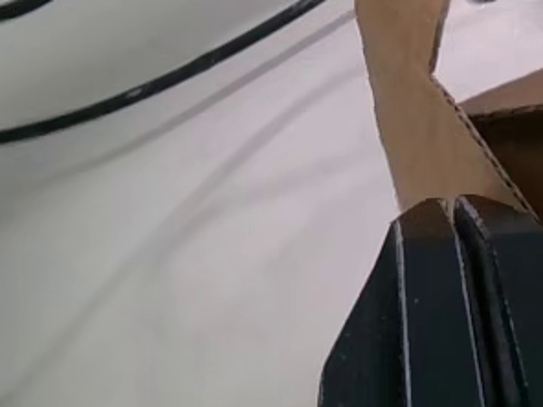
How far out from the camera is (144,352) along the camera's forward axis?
212 millimetres

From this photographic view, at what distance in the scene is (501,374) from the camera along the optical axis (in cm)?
6.1

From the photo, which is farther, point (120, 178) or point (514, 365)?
point (120, 178)

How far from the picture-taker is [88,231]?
0.25 metres

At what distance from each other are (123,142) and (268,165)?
62 mm

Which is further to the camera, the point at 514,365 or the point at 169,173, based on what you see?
the point at 169,173

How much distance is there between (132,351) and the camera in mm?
214

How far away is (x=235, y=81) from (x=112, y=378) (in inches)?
4.51

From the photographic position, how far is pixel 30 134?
29.3cm

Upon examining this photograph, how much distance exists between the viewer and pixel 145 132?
0.27 meters

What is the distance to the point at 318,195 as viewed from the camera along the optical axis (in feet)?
0.73

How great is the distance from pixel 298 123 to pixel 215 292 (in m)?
0.07

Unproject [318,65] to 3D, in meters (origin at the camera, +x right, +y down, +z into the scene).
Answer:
(0.017, -0.050, 0.258)

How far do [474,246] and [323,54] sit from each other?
7.65 inches

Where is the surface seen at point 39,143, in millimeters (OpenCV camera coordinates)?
(-86, -23, 288)

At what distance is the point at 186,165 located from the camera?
0.830 ft

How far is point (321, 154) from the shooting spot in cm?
23.2

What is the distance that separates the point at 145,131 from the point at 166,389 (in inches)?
4.12

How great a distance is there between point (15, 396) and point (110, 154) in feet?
0.29

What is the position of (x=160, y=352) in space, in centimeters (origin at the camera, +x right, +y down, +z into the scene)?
(-3.0, 4.2, 21.0)
